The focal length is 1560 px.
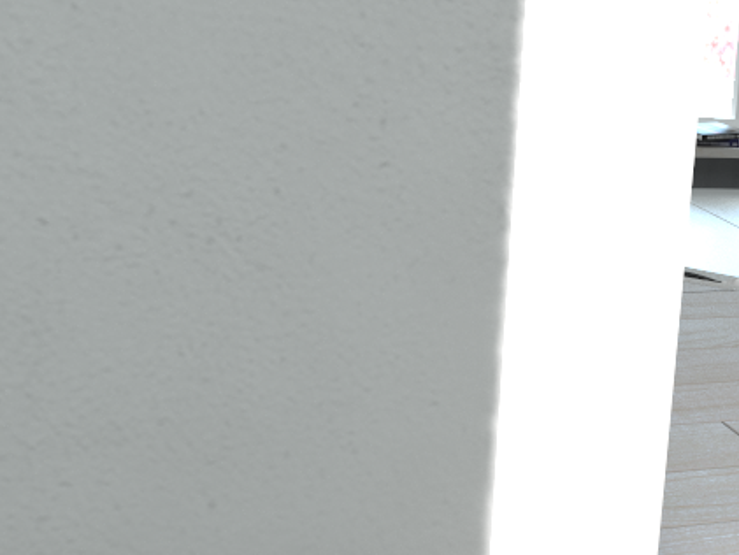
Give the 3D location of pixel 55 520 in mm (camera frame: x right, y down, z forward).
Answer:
(-235, 183, 1212)

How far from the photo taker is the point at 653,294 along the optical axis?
4.25ft

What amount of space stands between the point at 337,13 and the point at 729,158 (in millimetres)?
5556

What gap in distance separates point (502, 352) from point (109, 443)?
0.32m

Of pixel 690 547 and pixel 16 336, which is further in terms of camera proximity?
pixel 690 547

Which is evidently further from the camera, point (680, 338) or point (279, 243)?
point (680, 338)

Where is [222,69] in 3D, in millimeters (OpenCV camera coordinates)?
(-107, -152, 1150)

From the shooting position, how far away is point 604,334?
130cm

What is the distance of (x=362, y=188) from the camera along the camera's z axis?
3.95 ft

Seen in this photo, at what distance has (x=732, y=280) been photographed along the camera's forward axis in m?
2.95

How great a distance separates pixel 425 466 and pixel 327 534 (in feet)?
0.31

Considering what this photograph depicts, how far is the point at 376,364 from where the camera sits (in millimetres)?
1247

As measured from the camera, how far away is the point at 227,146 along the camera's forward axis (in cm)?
117

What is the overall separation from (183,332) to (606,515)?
0.41 m

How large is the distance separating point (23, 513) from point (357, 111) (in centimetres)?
39

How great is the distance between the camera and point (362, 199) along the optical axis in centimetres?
121

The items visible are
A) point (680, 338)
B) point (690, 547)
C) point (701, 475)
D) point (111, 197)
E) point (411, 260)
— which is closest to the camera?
point (111, 197)

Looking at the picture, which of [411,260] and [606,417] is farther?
[606,417]

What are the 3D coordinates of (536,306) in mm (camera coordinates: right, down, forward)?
(137, 24, 1270)

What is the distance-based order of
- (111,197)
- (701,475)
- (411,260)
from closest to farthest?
1. (111,197)
2. (411,260)
3. (701,475)

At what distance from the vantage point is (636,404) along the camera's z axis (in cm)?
132

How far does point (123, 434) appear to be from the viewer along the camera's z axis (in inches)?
47.6

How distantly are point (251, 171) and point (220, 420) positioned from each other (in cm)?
20
